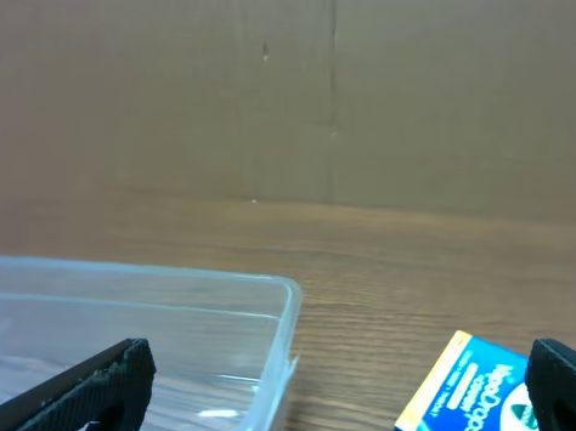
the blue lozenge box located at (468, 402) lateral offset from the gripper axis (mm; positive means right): 92
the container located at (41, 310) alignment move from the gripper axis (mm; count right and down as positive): -248, 137
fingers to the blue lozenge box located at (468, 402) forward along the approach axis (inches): 4.8
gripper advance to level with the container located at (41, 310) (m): 0.193
